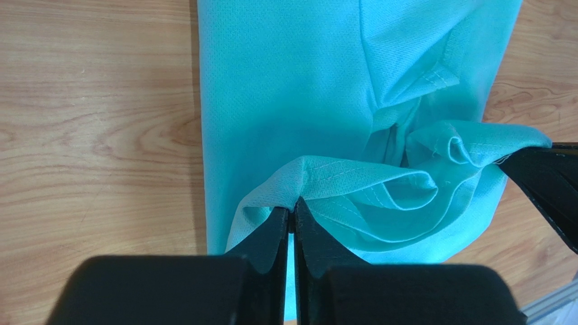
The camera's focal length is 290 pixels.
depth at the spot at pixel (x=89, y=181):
15.5 cm
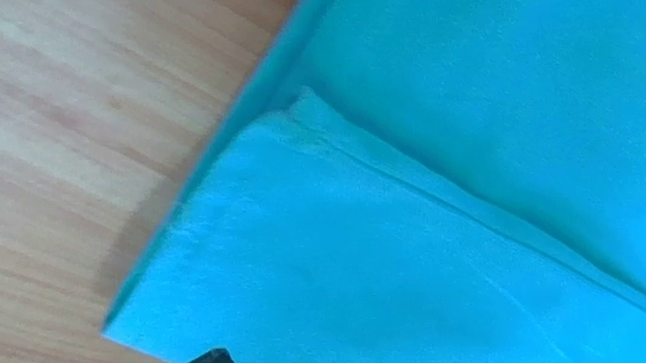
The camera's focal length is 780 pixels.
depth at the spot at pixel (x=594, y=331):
26.9 cm
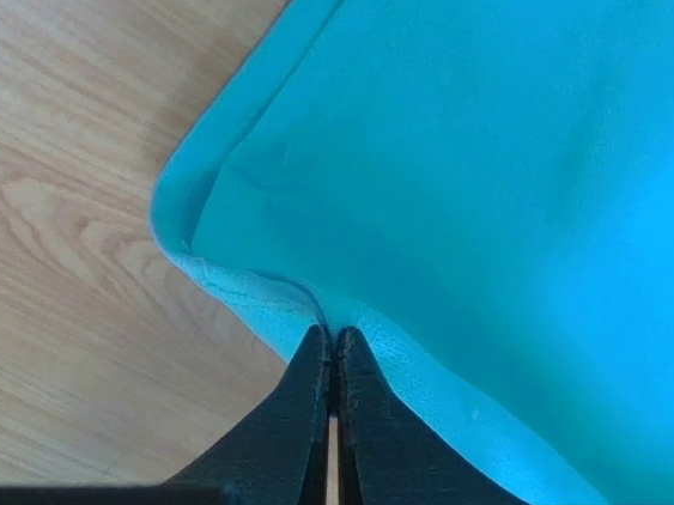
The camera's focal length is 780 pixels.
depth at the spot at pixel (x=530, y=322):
24.9 cm
